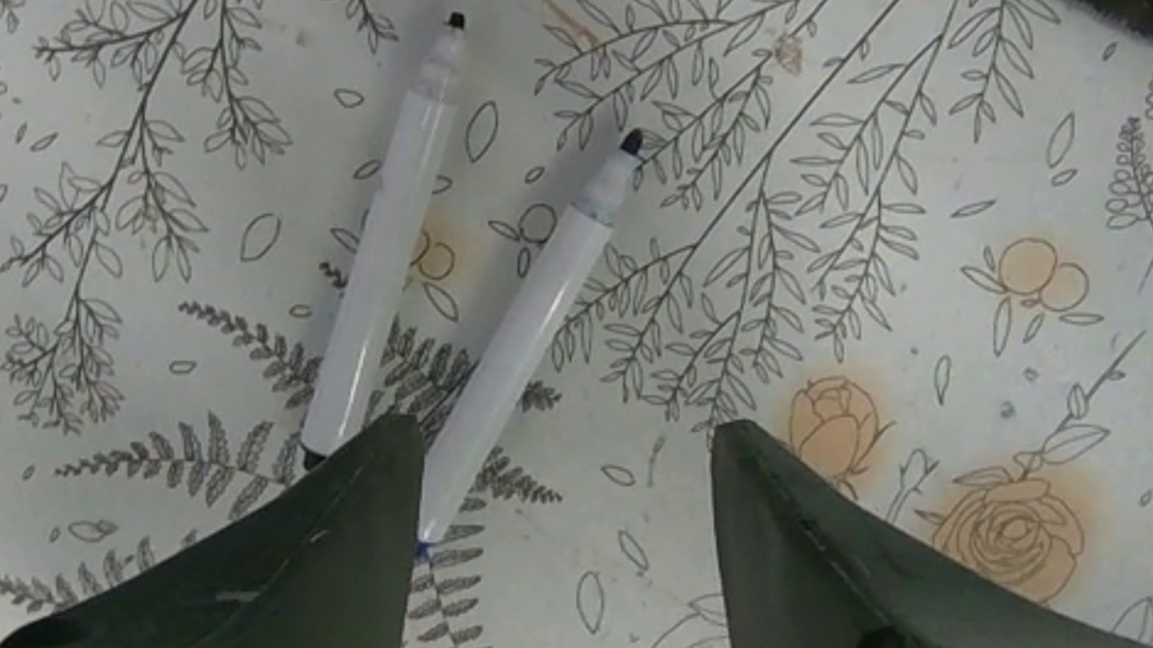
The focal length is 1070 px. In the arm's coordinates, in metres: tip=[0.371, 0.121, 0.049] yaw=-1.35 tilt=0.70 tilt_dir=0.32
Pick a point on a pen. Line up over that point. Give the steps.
Pen: at (536, 315)
Spot straight below the gripper: (588, 372)
Error right in the picture ~ -0.009 m
Error up in the picture ~ 0.011 m
Picture right, in the arm's axes = (cos(yaw), sin(yaw)) = (cos(-1.35), sin(-1.35)) = (0.219, -0.976)
Picture up, in the arm's axes = (-sin(yaw), cos(yaw)) = (0.976, 0.219)
Move = error right * picture right + error up * picture up = -0.009 * (0.219, -0.976) + 0.011 * (0.976, 0.219) = (0.009, 0.011) m
Target = tip + move = (0.371, 0.121) + (0.009, 0.011) = (0.380, 0.132) m
Distance to move = sqrt(0.009**2 + 0.011**2) = 0.014 m
Already lined up (within 0.02 m)? 0.014 < 0.02, so yes
